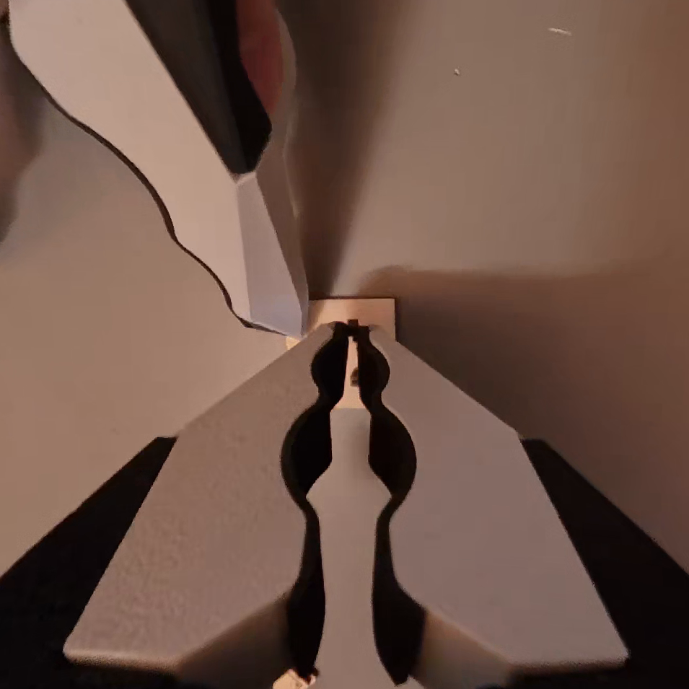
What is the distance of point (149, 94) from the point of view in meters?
0.095

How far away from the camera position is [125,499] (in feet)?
0.274

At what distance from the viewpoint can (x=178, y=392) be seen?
0.183 metres

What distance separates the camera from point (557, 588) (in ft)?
0.229

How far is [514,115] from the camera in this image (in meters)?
0.146

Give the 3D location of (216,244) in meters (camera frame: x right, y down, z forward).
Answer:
(-0.026, -0.020, 0.121)

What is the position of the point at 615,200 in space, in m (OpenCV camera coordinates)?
(0.066, -0.034, 0.144)

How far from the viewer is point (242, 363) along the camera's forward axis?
0.176 m

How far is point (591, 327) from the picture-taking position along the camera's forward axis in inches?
5.98

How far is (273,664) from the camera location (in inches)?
2.68

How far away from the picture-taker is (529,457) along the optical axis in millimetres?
92

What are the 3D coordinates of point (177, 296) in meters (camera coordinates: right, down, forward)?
(-0.050, -0.013, 0.176)
